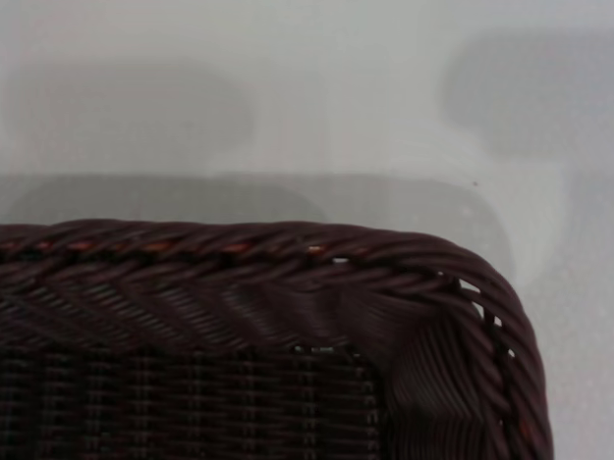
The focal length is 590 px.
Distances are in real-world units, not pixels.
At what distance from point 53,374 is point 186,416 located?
0.065 metres

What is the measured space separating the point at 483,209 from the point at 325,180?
0.257ft

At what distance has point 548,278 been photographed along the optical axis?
27.9 cm

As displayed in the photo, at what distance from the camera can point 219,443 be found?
0.264 meters

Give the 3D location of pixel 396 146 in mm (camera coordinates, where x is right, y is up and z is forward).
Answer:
(45, 42, 297)

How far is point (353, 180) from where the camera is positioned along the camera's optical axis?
0.976ft

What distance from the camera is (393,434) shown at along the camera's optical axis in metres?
0.259

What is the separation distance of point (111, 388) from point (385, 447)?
0.125 m

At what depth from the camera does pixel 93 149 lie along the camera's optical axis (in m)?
0.320

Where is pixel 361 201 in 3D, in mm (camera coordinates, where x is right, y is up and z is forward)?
(27, 14, 295)

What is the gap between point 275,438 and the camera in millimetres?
263

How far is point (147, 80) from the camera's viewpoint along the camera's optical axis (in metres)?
0.327

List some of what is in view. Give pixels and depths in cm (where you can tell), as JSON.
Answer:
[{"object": "basket", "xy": [285, 258]}, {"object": "counter", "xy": [305, 102], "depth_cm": 30.8}]

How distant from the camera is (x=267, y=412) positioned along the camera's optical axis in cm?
26.5

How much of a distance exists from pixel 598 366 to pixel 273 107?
0.653 feet
